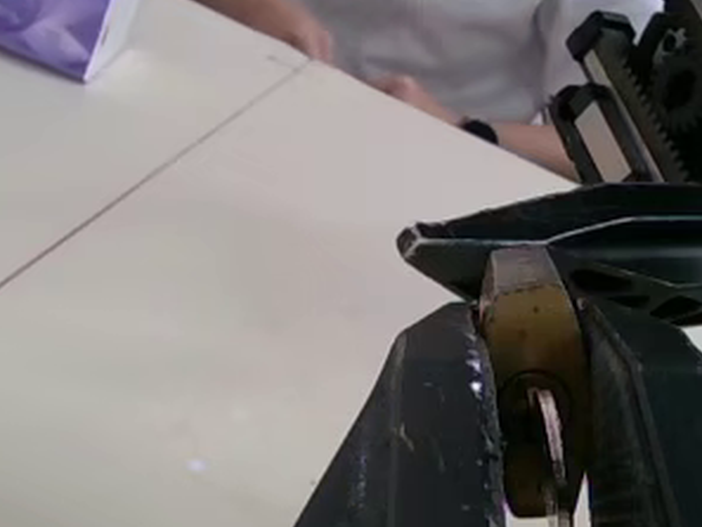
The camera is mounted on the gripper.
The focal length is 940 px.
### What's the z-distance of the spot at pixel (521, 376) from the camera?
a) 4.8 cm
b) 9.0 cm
b) 9.0 cm

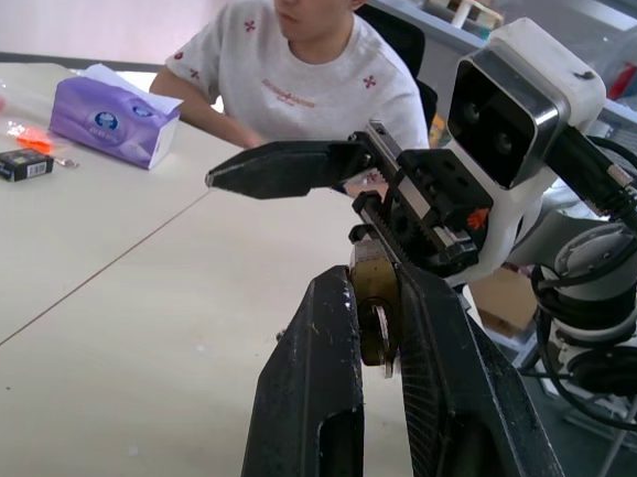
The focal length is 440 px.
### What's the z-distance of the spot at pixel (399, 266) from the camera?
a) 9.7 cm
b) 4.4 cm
a) 9.7 cm

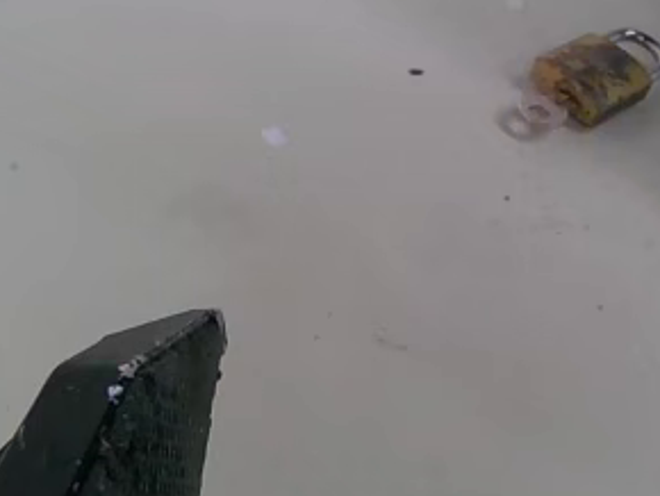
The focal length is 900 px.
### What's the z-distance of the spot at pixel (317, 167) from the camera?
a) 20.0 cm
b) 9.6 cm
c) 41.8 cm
a) 20.0 cm

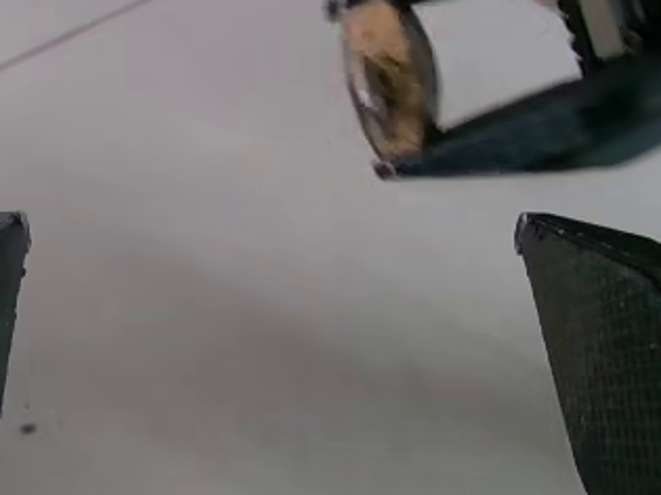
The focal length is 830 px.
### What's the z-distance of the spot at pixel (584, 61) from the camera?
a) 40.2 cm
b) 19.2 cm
b) 19.2 cm

